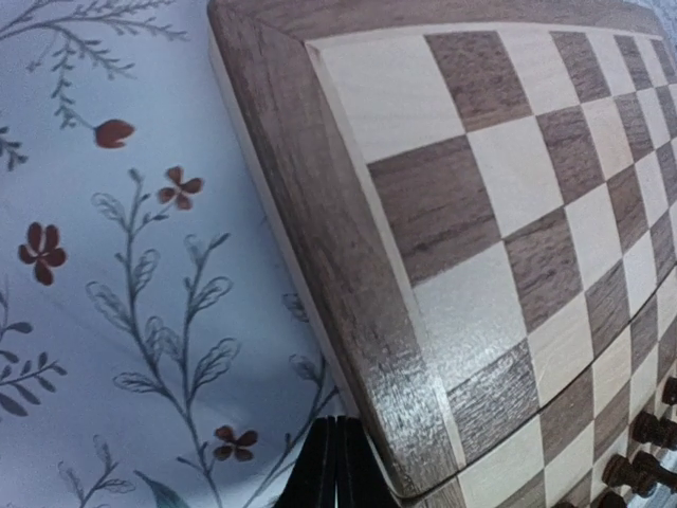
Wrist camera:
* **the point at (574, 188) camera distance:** 0.106 m
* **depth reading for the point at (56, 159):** 0.079 m
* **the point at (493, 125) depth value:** 0.094 m
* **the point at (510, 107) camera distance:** 0.097 m
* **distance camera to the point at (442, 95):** 0.090 m
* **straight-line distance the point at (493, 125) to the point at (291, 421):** 0.106 m
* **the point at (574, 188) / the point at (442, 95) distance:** 0.060 m
